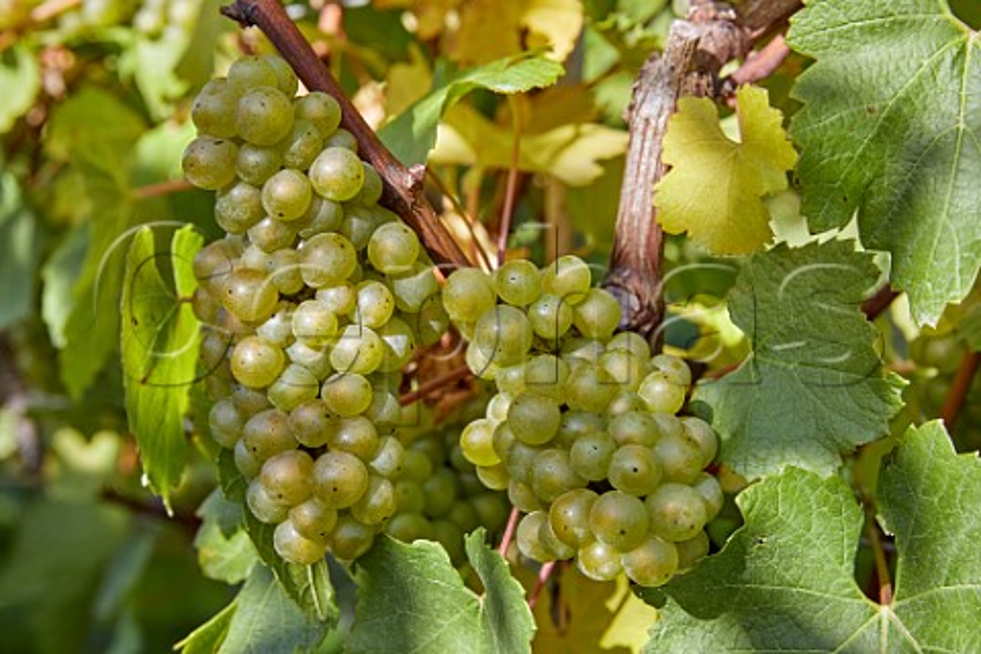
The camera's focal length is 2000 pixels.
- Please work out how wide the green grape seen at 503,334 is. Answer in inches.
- roughly 0.6in
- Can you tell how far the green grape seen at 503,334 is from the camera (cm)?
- roughly 49.8cm
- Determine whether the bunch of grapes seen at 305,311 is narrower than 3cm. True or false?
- false
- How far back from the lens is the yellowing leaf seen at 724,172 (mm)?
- roughly 532mm
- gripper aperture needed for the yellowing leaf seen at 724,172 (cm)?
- roughly 4.4cm
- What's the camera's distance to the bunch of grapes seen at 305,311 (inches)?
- roughly 19.7in
